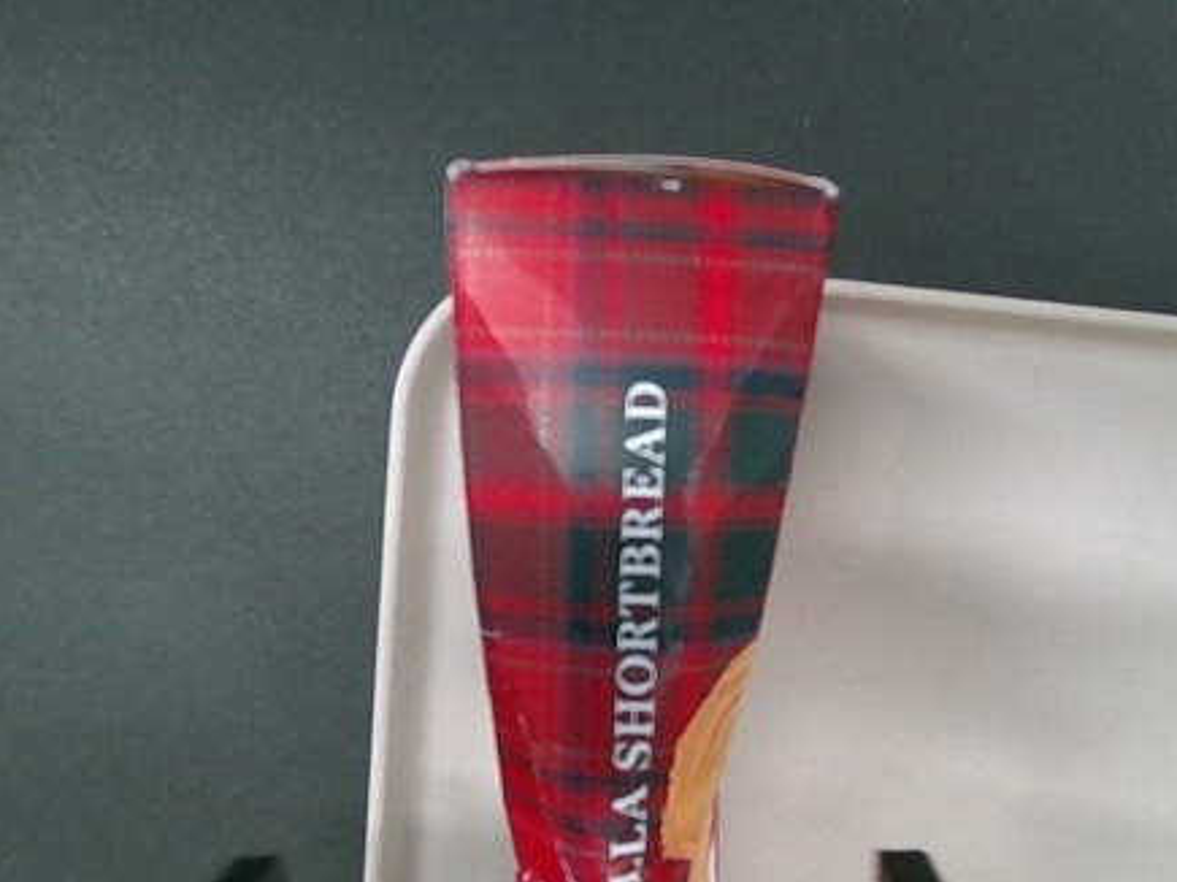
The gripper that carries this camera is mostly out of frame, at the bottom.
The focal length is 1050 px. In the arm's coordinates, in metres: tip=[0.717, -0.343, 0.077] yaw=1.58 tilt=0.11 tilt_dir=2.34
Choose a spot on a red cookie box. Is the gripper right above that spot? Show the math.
Red cookie box: pixel (631, 680)
Spot straight below the gripper: (573, 866)
Offset right in the image ~ 0.006 m
Offset up in the image ~ 0.041 m
Image right, in the arm's axes = (cos(yaw), sin(yaw)) = (cos(1.58), sin(1.58)) = (-0.009, 1.000)
Image up, in the arm's axes = (-sin(yaw), cos(yaw)) = (-1.000, -0.009)
Move = offset right * image right + offset up * image up = 0.006 * (-0.009, 1.000) + 0.041 * (-1.000, -0.009) = (-0.041, 0.006) m
Target = tip + move = (0.717, -0.343) + (-0.041, 0.006) = (0.676, -0.337) m
Length of the move = sqrt((-0.041)**2 + 0.006**2) = 0.041 m
Lined up (within 0.02 m)? 0.041 >= 0.02, so no
